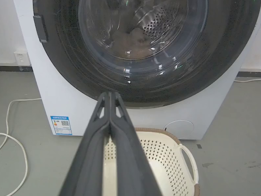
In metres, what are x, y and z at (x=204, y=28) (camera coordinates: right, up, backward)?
(0.175, 0.165, -0.387)

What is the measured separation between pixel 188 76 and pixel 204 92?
0.425 feet

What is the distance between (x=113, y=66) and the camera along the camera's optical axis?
1.563 ft

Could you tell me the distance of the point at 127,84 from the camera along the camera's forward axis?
0.461 metres

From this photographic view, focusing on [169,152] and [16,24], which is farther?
[16,24]

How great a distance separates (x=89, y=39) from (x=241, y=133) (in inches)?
30.89

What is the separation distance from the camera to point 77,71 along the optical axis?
42.8 cm

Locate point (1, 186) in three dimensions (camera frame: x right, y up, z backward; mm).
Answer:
(-438, -304, -507)

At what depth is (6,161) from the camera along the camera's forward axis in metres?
0.570

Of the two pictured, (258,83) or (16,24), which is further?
(258,83)

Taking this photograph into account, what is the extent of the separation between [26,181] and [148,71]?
555mm

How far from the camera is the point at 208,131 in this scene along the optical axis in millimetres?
782

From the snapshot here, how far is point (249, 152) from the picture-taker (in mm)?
711

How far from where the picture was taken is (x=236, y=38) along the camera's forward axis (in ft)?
1.233

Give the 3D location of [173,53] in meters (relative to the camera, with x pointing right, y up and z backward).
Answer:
(0.123, 0.128, -0.471)

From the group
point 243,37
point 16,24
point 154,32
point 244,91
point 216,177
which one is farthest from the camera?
point 244,91

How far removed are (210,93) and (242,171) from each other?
0.345 metres

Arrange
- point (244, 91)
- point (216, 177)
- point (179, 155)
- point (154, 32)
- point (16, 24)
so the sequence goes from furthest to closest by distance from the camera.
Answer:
point (244, 91)
point (16, 24)
point (216, 177)
point (179, 155)
point (154, 32)

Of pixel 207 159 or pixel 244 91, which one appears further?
pixel 244 91

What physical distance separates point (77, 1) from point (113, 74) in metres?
0.210

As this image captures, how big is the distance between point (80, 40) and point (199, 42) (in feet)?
0.988

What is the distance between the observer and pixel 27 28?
0.368 m

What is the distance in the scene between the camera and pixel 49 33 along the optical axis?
1.174 ft
